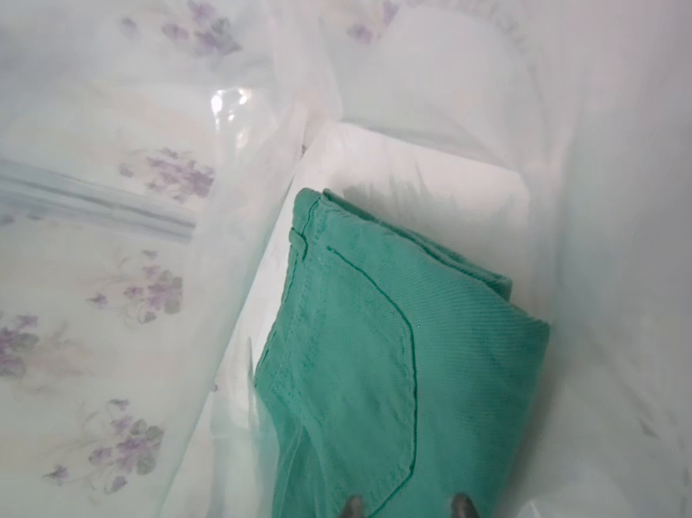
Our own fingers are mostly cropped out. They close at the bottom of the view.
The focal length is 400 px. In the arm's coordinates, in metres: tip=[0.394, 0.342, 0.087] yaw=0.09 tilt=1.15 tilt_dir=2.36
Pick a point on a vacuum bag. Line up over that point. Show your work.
Vacuum bag: pixel (596, 460)
Where the gripper would land: (587, 491)
Error right in the picture ≈ 0.005 m
Error up in the picture ≈ 0.010 m
Picture right, in the arm's axes = (cos(yaw), sin(yaw)) = (cos(0.09), sin(0.09)) = (0.996, 0.090)
Picture up, in the arm's axes = (-sin(yaw), cos(yaw)) = (-0.090, 0.996)
Move = error right * picture right + error up * picture up = 0.005 * (0.996, 0.090) + 0.010 * (-0.090, 0.996) = (0.004, 0.010) m
New position = tip + move = (0.394, 0.342) + (0.004, 0.010) = (0.398, 0.352) m
Distance to move = sqrt(0.004^2 + 0.010^2) = 0.011 m
Lined up already (within 0.02 m)? 0.011 < 0.02, so yes
